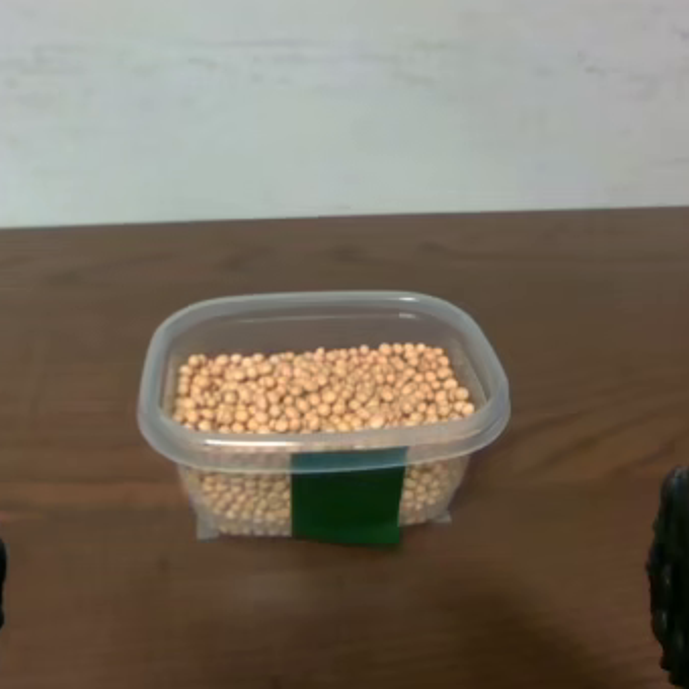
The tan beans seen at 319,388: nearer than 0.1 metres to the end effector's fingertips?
No.
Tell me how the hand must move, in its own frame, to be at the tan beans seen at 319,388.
Right 0.002 metres; down 0.084 metres; forward 0.193 metres.
